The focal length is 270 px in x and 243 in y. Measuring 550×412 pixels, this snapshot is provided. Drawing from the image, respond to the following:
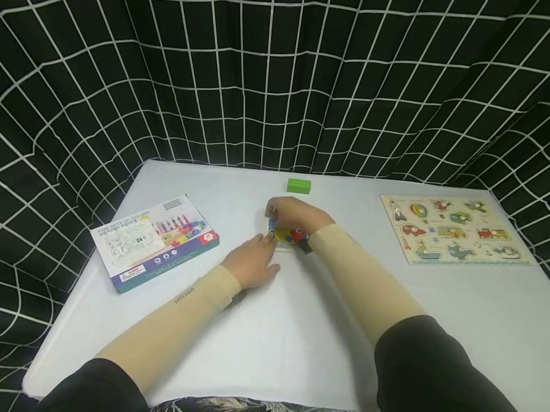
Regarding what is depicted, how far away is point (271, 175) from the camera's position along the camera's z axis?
758mm

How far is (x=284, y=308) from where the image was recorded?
531 millimetres

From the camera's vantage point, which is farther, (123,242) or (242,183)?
(242,183)

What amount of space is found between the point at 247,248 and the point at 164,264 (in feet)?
0.573

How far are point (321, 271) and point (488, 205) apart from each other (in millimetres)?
535

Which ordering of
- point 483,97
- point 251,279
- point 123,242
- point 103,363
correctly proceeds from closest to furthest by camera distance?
1. point 103,363
2. point 251,279
3. point 123,242
4. point 483,97

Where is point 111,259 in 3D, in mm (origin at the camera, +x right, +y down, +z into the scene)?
(-323, 117, 520)

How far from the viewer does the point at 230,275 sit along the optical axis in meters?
0.461

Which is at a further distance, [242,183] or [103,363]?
[242,183]

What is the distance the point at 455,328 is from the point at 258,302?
14.72 inches

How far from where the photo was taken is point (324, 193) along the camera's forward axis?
755 mm

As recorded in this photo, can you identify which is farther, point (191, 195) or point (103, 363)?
point (191, 195)

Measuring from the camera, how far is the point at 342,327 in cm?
52.0

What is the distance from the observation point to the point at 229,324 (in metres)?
0.500

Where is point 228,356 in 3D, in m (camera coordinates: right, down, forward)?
(-0.080, 0.285, 0.460)

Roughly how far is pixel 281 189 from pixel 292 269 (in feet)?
0.811

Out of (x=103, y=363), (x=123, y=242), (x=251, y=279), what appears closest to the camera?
(x=103, y=363)

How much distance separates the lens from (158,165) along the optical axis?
756mm

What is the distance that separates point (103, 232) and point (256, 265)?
0.339 metres

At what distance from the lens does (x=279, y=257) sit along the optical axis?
0.601 metres

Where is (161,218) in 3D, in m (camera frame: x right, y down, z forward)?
(-0.255, 0.032, 0.597)

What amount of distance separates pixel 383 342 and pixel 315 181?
0.510 m

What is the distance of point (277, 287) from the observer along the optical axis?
21.74 inches
